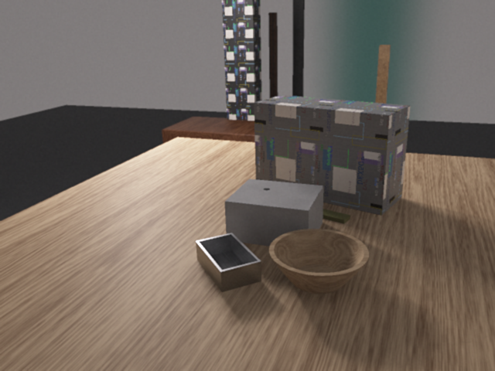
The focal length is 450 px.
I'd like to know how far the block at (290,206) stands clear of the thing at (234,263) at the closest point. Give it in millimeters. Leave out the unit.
23
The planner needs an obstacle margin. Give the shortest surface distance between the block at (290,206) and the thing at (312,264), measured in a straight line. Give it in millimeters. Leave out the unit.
10
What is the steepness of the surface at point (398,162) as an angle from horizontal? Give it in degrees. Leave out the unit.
90
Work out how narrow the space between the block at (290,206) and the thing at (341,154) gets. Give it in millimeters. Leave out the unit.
62
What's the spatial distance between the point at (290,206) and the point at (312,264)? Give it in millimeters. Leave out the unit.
71
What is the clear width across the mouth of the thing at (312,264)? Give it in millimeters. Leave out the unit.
89
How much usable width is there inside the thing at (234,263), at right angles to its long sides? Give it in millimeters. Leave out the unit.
39
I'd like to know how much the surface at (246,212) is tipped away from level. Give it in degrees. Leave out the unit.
90
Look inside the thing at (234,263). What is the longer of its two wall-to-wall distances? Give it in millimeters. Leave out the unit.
70
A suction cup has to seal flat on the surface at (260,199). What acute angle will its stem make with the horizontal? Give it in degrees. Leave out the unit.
90
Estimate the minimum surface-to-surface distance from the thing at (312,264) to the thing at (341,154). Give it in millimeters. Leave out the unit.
141
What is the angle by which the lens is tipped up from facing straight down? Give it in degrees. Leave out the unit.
70
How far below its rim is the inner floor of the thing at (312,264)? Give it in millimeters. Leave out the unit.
31
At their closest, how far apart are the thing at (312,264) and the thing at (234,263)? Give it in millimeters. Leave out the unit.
12
